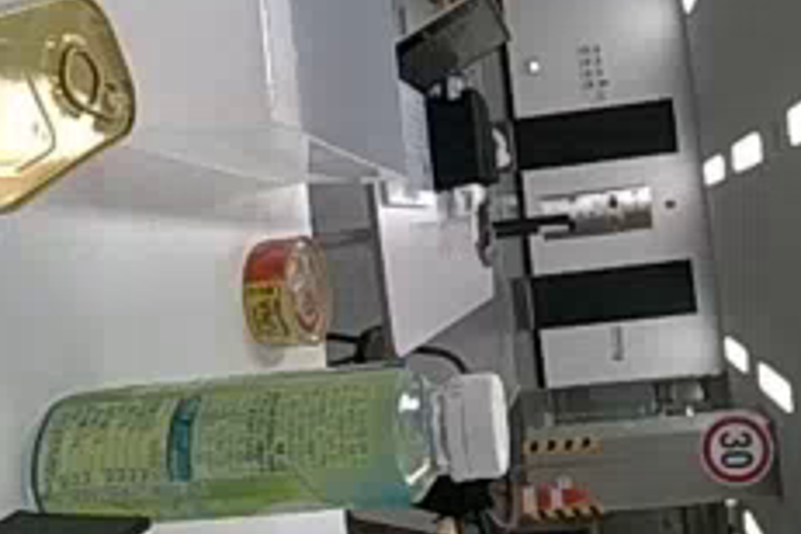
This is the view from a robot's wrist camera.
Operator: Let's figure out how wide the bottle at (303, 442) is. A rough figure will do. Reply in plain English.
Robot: Approximately 2 in.
